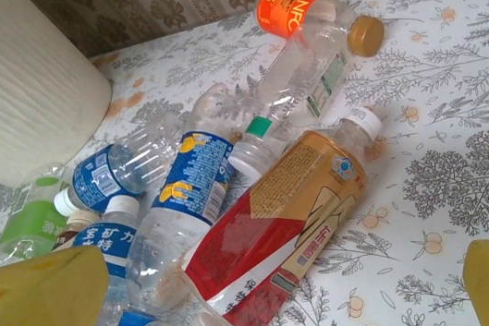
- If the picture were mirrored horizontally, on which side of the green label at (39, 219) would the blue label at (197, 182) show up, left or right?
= left
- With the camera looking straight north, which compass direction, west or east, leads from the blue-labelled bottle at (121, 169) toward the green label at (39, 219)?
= west
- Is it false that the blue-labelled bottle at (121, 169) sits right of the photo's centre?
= yes
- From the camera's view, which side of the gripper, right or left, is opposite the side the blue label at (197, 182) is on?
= right
